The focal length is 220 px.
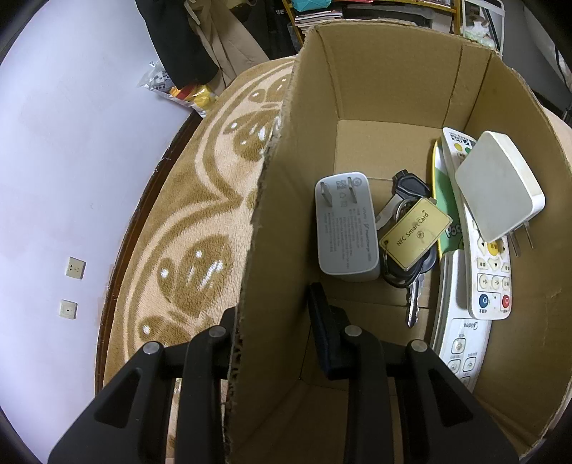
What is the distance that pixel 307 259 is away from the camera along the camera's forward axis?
11.5 centimetres

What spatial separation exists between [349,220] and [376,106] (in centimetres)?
13.6

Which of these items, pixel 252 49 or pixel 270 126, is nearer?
pixel 270 126

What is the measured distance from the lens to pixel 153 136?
85.5cm

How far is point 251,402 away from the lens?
65mm

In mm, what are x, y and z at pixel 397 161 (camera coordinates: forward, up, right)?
(163, 61, 98)

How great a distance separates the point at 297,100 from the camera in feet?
0.279

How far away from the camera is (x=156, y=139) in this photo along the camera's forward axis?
87.4 cm

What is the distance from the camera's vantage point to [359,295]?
0.474 feet

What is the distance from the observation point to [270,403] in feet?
0.278

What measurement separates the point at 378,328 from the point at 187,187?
0.890 ft

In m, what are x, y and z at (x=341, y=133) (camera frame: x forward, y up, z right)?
(0.189, 0.095, 0.056)

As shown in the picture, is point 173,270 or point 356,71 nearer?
point 356,71

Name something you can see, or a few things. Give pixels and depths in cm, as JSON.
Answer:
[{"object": "beige rug", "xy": [200, 228], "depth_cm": 23.6}]

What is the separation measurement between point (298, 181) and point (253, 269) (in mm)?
47

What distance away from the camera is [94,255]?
2.352 ft

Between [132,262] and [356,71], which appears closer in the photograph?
[356,71]

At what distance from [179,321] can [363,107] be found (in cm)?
28.3
